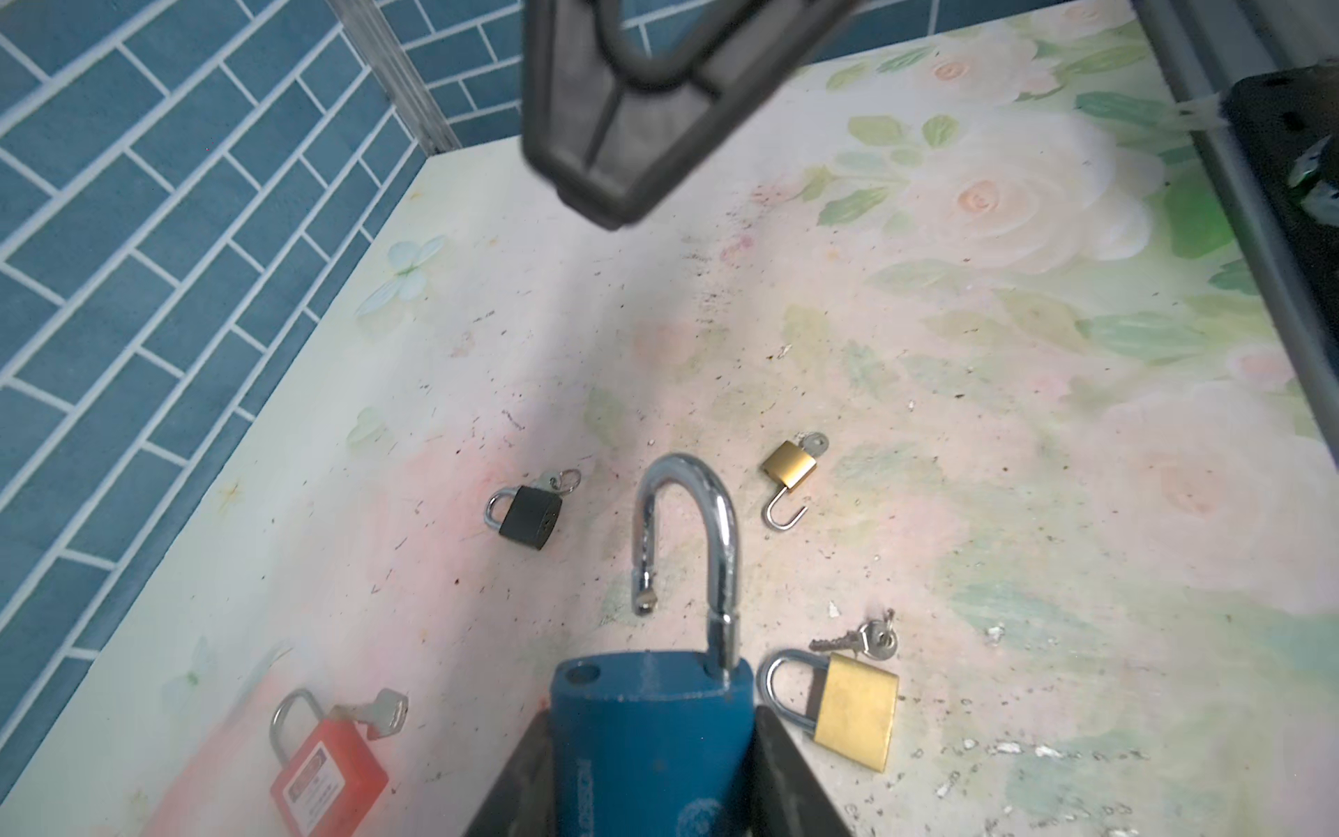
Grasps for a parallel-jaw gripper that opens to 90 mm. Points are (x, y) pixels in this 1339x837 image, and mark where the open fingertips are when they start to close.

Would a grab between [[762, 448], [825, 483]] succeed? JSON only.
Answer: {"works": true}

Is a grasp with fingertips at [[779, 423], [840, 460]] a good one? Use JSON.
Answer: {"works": false, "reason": "slips"}

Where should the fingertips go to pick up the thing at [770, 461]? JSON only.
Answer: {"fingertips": [[742, 513], [816, 446]]}

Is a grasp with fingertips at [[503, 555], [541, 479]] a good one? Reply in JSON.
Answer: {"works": true}

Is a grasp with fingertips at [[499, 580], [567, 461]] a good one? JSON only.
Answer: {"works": true}

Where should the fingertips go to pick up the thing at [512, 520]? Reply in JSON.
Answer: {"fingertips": [[501, 560], [538, 475]]}

